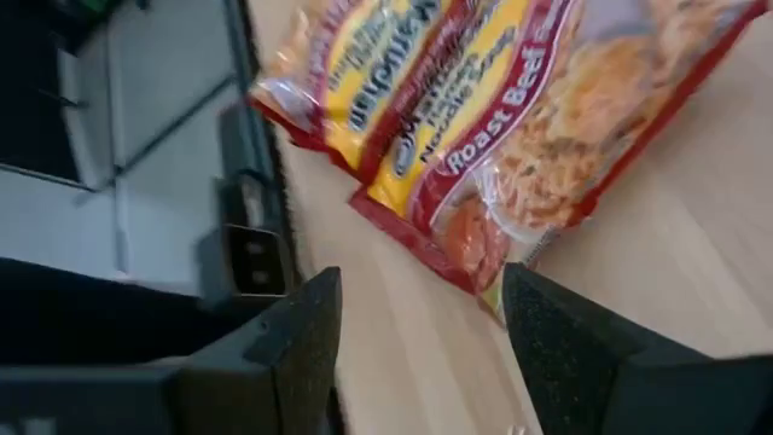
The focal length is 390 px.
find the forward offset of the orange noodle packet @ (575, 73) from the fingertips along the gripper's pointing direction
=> About 0.057 meters, forward only.
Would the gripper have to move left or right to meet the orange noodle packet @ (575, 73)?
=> right
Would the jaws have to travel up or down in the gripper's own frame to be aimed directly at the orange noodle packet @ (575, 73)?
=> Move the gripper up.
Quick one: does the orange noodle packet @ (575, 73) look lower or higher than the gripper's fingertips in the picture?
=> In the picture, the orange noodle packet @ (575, 73) appears higher than the gripper's fingertips.
